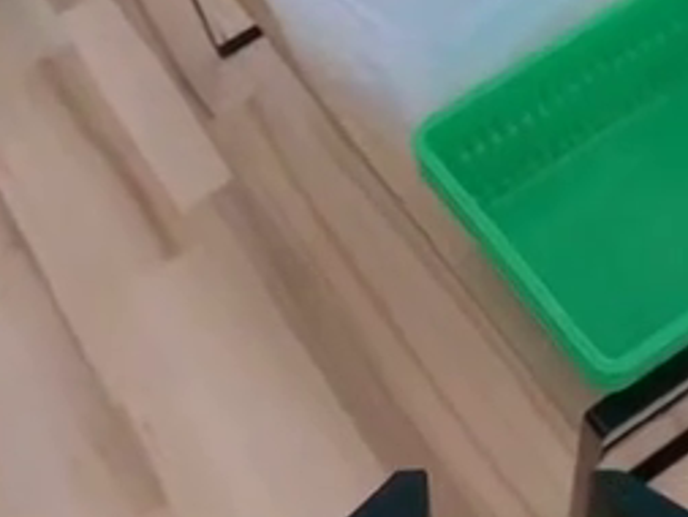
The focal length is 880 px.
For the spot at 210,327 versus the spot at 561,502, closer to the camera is the spot at 561,502.
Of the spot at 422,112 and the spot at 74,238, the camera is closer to the spot at 422,112.
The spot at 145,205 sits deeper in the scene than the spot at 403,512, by 51.2 cm.
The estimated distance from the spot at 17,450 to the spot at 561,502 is 31.9 cm.
